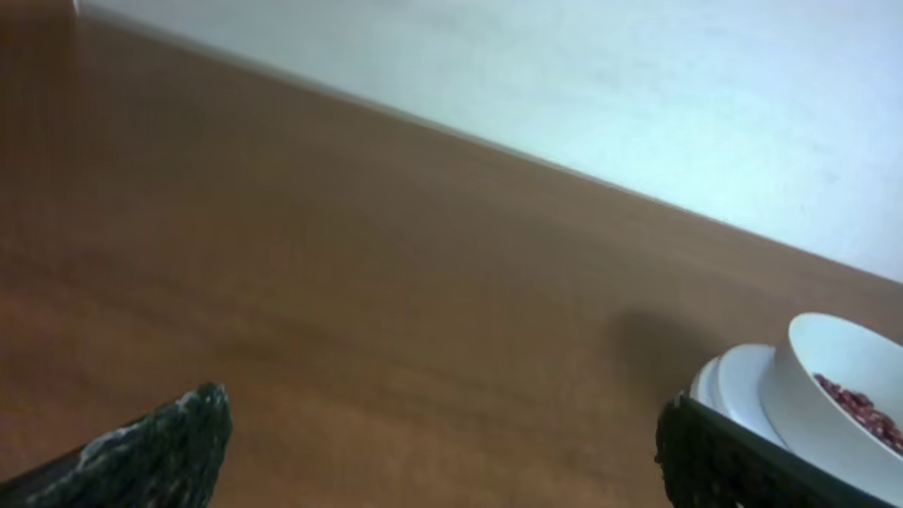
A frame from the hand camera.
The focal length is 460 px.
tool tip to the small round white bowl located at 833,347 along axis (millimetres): 172
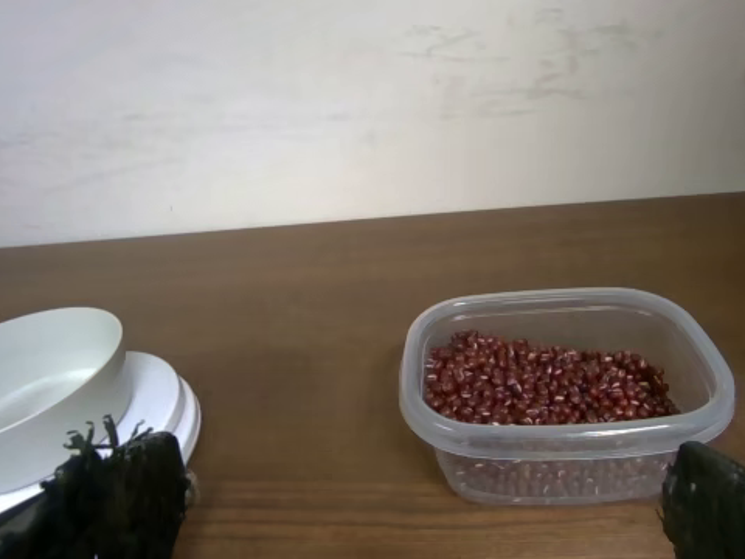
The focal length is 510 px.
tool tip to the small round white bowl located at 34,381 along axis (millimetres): 196
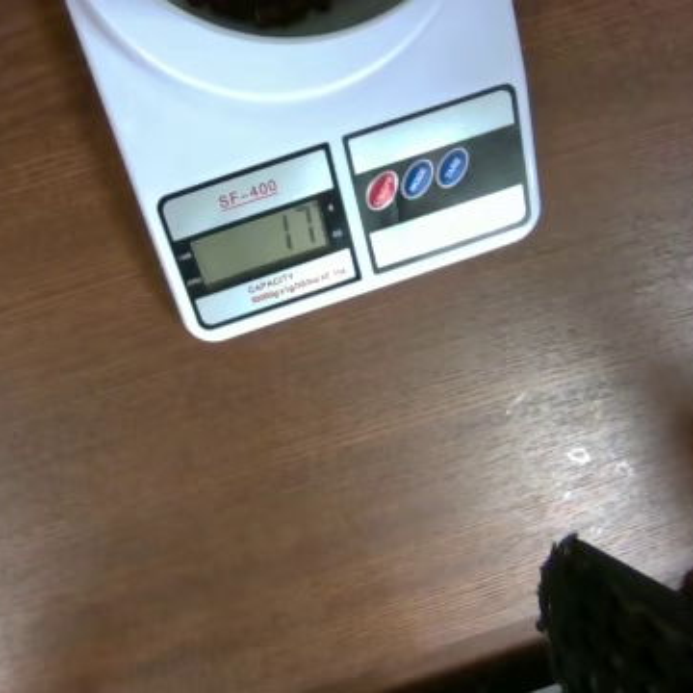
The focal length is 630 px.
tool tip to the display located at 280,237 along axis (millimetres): 167
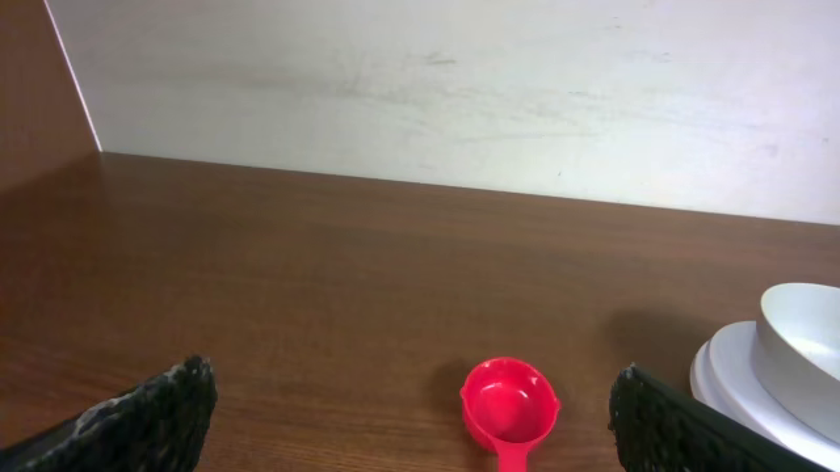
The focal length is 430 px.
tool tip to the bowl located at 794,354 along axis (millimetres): 116
